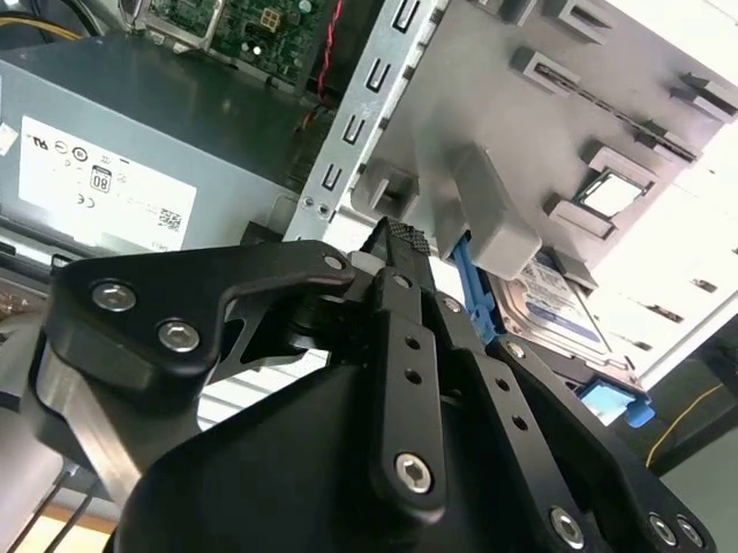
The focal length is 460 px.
Between the point at x=230, y=432 and the point at x=557, y=73, the greater distance from the camera belongs to the point at x=557, y=73.
The point at x=269, y=187 lies at a distance from the point at x=557, y=73 of about 211 millimetres.
The estimated distance from the point at x=67, y=283 to the point at x=292, y=39 is 278 millimetres.
Measured point to point, the point at x=95, y=278 and the point at x=597, y=358 are 275 millimetres apart.
The picture puts the point at x=67, y=283 at a depth of 71 millimetres.
Seen from the camera, the point at x=292, y=39 lies at a depth of 300 millimetres.
The range from the camera to the point at x=597, y=358 is 273 millimetres.
